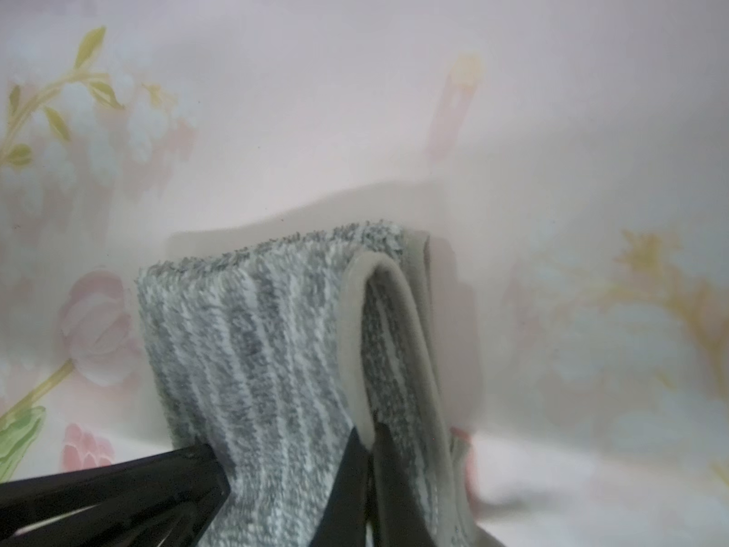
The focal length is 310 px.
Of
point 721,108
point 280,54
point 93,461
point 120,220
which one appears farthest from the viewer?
point 93,461

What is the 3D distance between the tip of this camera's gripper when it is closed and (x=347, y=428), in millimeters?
26

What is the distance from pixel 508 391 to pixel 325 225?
0.09 meters

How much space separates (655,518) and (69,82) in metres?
0.33

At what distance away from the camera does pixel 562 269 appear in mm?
102

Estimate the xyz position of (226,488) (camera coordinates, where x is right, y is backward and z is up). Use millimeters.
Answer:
(-64, -143, -92)

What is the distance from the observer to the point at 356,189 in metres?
0.12

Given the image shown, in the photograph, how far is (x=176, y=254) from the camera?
15.8 cm

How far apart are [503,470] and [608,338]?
59 mm

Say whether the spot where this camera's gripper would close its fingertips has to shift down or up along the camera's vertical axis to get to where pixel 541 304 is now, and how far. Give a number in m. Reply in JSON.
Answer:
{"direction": "up", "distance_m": 0.039}

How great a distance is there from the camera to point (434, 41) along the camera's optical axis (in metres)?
0.11

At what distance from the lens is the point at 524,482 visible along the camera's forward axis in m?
0.11

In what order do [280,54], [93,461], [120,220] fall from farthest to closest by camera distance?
[93,461]
[120,220]
[280,54]

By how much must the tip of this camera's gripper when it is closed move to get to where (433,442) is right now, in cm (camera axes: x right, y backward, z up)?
(2.3, -1.3, -0.7)

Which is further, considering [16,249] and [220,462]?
[16,249]

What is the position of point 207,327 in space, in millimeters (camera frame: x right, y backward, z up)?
(-68, -134, -22)

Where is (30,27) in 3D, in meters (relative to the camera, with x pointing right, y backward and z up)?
(-0.196, -0.178, 0.135)

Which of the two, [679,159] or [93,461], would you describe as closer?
[679,159]

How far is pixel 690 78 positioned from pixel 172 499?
220mm

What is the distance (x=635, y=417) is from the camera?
0.10m

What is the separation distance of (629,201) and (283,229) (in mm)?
125

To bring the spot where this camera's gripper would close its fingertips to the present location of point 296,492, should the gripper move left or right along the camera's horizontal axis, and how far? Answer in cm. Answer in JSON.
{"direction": "left", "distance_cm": 3.0}

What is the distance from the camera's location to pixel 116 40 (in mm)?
157

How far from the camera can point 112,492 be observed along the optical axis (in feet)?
0.37

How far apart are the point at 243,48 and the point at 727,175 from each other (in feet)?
0.58

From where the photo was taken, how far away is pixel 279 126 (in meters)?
0.13

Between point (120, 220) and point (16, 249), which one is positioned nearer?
point (120, 220)
